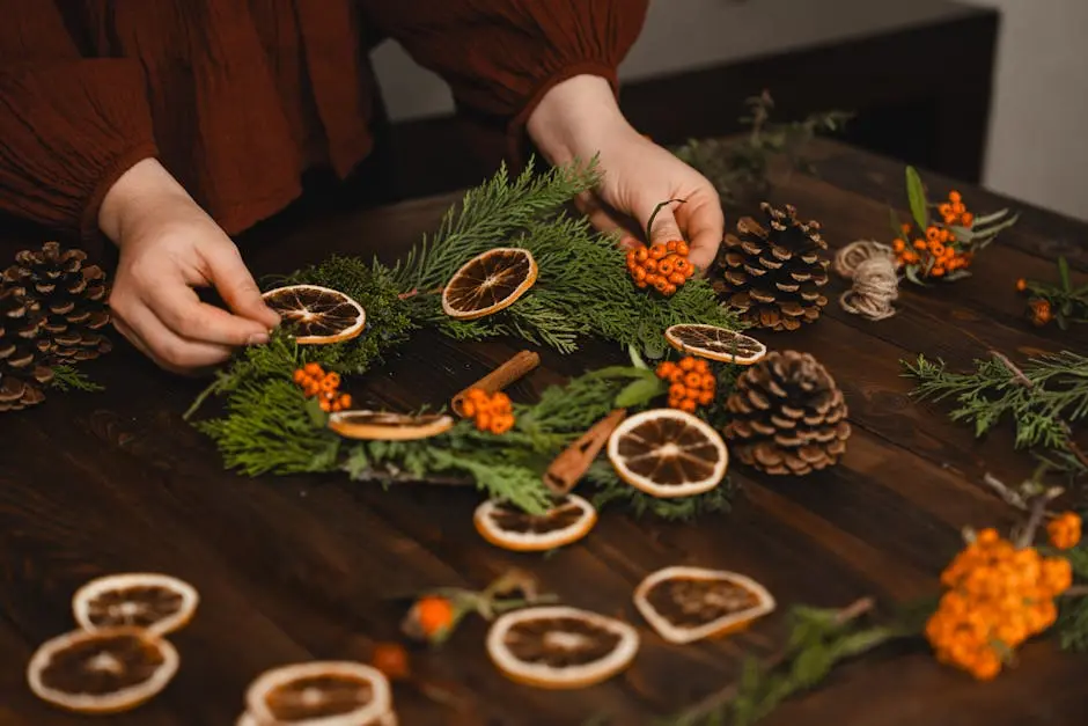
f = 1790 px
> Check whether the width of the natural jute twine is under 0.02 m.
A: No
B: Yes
A: No
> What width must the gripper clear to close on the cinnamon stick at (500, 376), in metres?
0.011 m
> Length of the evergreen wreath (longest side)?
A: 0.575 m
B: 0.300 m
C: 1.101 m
B: 0.300 m
